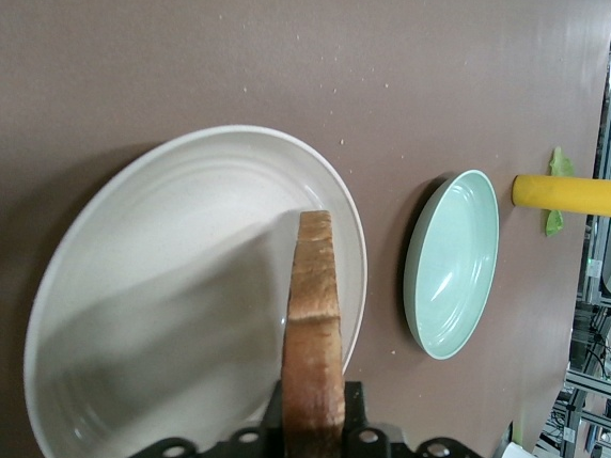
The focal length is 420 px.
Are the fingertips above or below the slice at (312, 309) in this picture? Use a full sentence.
In the picture, the fingertips are below the slice at (312, 309).
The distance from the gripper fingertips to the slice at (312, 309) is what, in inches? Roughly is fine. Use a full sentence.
Measured at the fingertips, my distance to the slice at (312, 309) is 2 inches.
